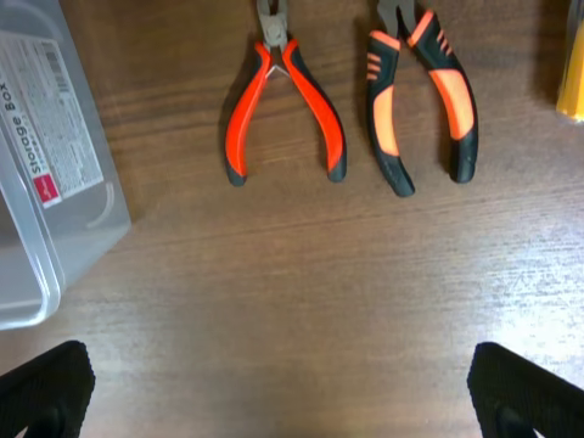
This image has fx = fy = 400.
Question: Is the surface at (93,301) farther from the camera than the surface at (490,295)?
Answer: yes

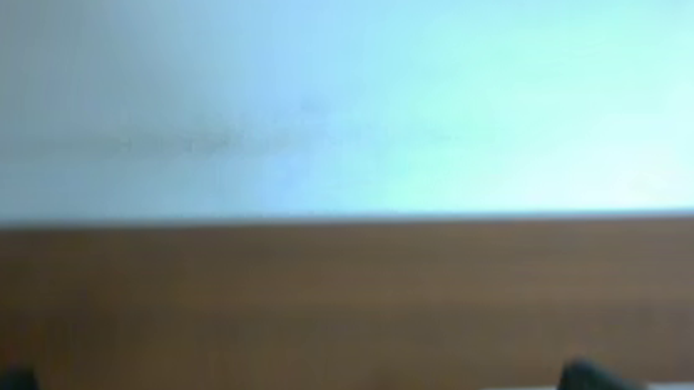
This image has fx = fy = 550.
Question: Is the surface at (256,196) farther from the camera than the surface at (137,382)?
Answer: yes

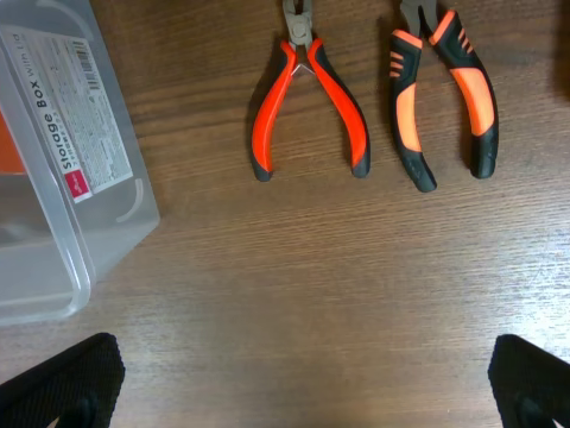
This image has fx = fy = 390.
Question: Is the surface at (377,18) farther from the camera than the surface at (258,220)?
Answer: no

